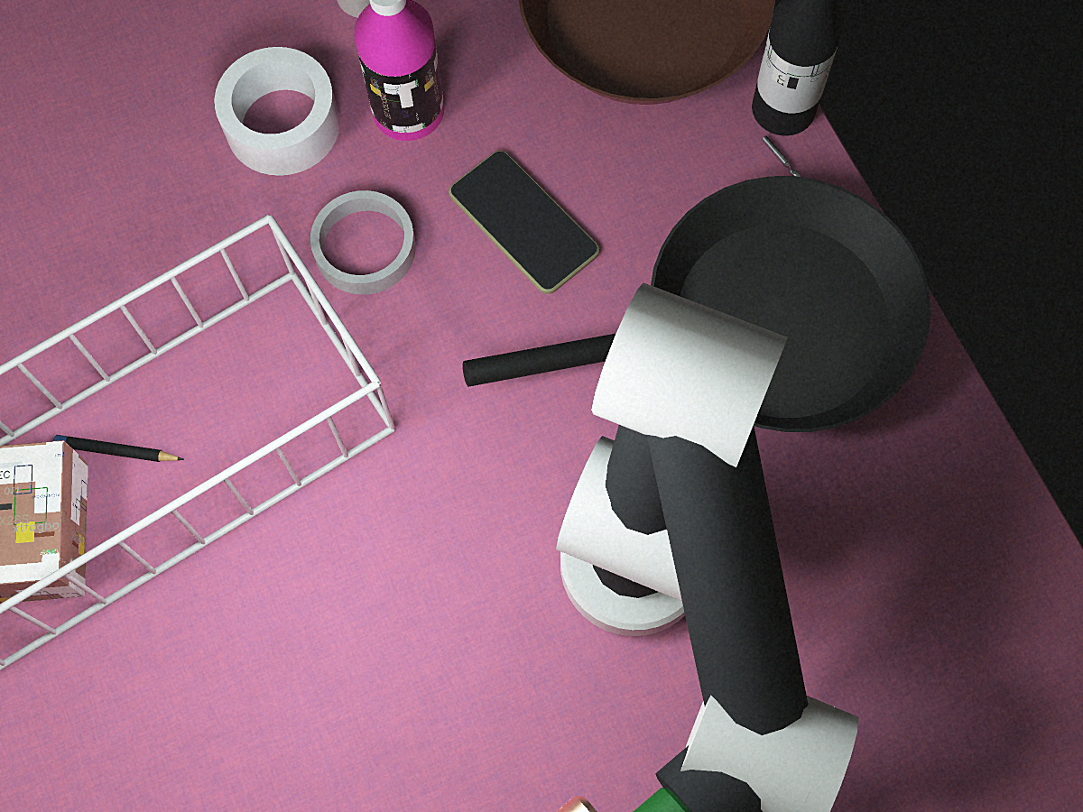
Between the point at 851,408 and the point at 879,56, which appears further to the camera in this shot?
the point at 879,56

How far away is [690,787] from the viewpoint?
3.134ft

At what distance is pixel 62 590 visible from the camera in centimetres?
116.3

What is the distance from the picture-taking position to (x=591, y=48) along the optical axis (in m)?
1.36

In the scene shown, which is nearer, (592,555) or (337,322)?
(592,555)

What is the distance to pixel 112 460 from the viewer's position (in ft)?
4.03

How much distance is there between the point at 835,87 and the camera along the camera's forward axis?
7.338 ft

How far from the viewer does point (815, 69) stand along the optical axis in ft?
4.03

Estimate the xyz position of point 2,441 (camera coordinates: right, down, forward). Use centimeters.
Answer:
(-46.4, 3.1, 122.8)

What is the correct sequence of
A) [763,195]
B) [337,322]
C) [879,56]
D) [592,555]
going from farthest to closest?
[879,56]
[763,195]
[337,322]
[592,555]

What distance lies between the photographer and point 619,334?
2.928ft

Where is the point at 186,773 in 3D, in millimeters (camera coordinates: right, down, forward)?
(-284, 294, 1140)

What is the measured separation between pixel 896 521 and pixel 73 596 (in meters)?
0.69

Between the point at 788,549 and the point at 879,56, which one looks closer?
the point at 788,549

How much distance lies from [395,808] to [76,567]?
312 millimetres

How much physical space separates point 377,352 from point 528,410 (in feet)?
0.47

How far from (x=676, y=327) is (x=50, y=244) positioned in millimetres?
675

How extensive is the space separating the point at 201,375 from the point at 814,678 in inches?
22.99

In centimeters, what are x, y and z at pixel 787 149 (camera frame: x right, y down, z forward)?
(22.8, -23.8, 132.4)

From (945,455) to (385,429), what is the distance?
480 mm

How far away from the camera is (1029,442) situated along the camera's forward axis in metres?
2.04

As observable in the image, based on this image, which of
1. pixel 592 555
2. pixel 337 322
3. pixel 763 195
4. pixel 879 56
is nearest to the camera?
pixel 592 555

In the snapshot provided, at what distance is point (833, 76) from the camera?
2243 millimetres
